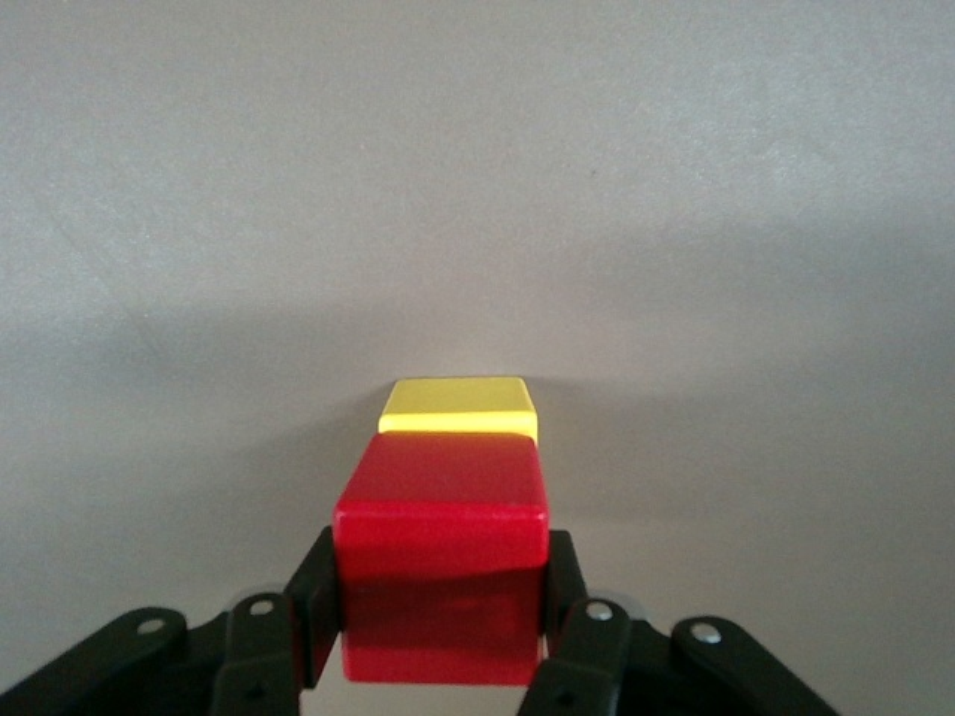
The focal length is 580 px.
> Which of the two, the yellow block at (496, 403) or the red block at (439, 528), is further from the camera?
The yellow block.
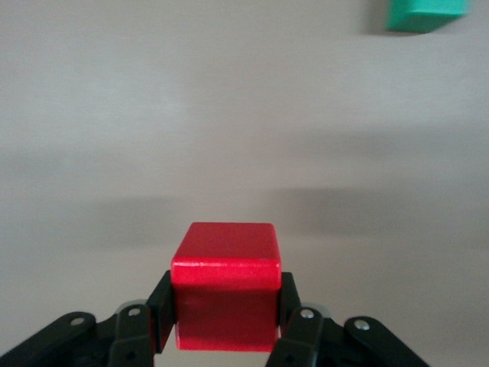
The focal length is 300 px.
> Which of the two, the red block at (226, 267) or the green cube at (409, 15), is further from the camera?
The green cube.
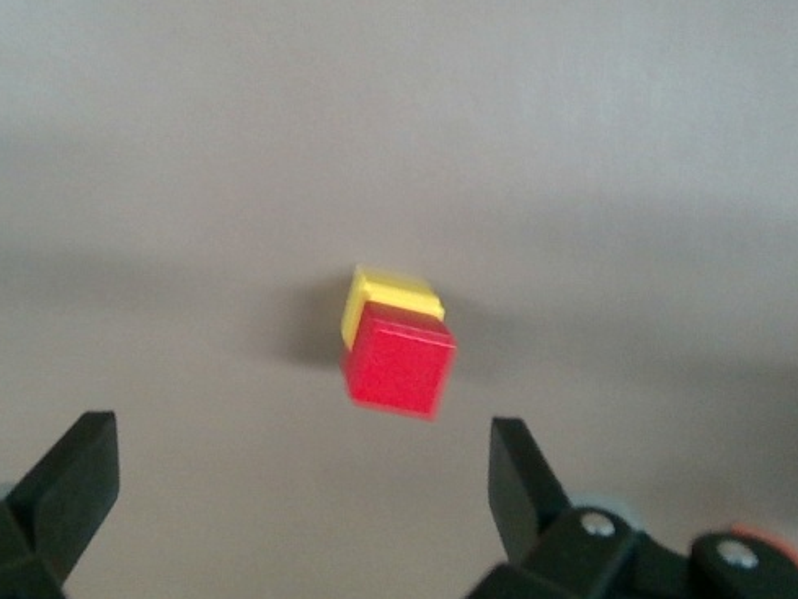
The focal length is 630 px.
> Which of the two, the yellow cube at (377, 286) or the red block at (402, 354), is further from the camera?
The yellow cube.
